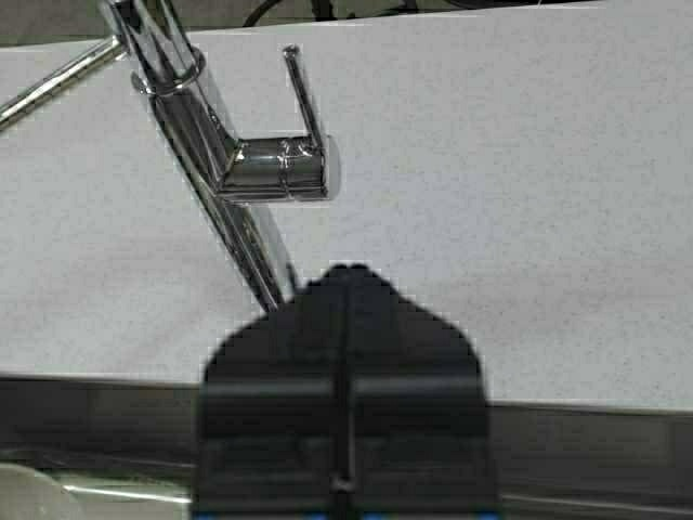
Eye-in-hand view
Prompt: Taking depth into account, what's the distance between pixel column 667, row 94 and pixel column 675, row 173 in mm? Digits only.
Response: 102

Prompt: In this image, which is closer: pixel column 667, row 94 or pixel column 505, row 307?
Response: pixel column 505, row 307

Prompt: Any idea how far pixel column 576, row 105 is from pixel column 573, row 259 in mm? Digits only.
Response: 183

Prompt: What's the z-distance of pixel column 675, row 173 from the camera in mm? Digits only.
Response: 586

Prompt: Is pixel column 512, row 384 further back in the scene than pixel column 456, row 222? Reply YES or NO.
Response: NO

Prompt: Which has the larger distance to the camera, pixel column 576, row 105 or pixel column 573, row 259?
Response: pixel column 576, row 105

